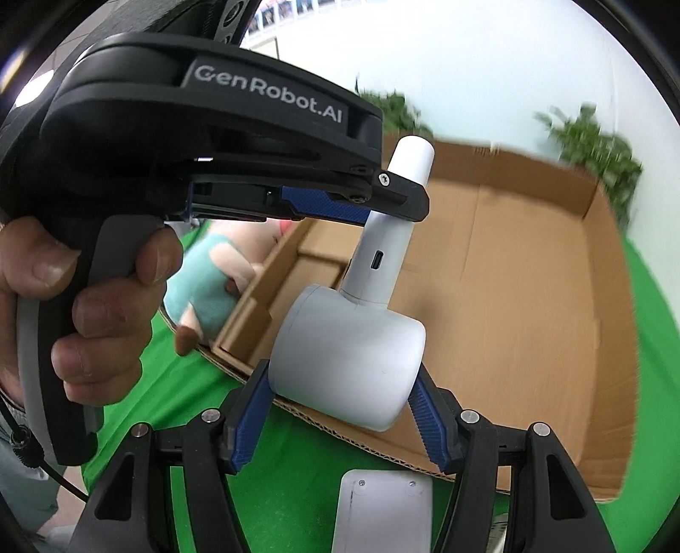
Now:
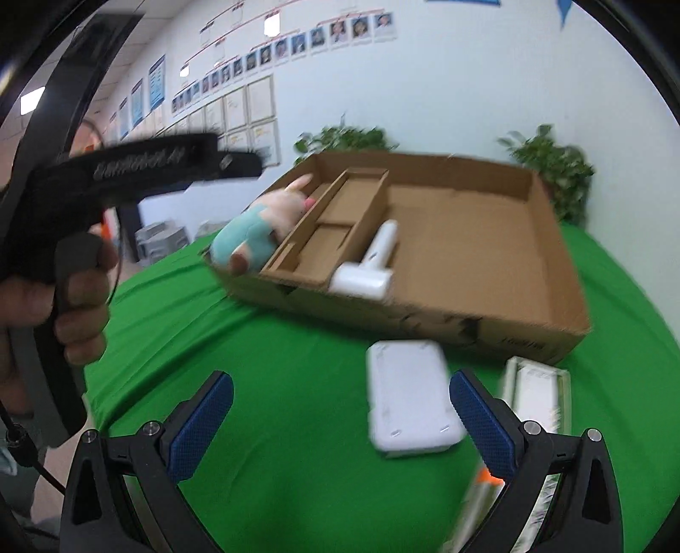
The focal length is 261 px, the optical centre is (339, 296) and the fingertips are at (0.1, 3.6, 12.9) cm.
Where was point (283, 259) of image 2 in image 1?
[242, 327]
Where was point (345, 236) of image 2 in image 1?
[336, 278]
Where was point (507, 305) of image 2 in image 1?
[540, 409]
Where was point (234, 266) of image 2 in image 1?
[179, 345]
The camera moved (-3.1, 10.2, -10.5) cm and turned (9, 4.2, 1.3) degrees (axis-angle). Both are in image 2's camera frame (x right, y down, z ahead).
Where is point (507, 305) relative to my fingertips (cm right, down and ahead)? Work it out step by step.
In image 1: (540, 409)
Lens distortion: too large to triangulate
Depth ≈ 24.8 cm
Right of the camera ≈ 18.7 cm
Down from the camera ≈ 1.0 cm
From the fingertips = (right, down, depth) - fingertips = (18.7, 1.0, 24.8) - (0.1, 3.6, 12.9) = (18.6, -2.6, 11.9) cm
Between the fingers? no
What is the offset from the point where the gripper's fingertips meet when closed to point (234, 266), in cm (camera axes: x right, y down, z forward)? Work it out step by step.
In image 1: (179, 345)
Lens distortion: large, but it mostly cancels out here
Corrected for the turn = (179, 345) rotated by (-9, -4.2, -1.3) degrees = (145, 397)
Parallax in y = 397 - 266 = 131 px
Pixels from centre = 397 - 296 = 101 px
Depth = (focal length * move down - pixels from centre * move ahead) / parallax = (261 * 10.2 - 101 * (-10.5)) / 131 = (2662.2 - (-1060.5)) / 131 = 3722.7 / 131 = 28.4 cm
Right of the camera ≈ -12.2 cm
Down from the camera ≈ -3.5 cm
From the fingertips = (right, down, depth) - fingertips = (-12.2, -3.5, 28.4) - (0.1, 3.6, 12.9) = (-12.3, -7.1, 15.5) cm
Between the fingers? no
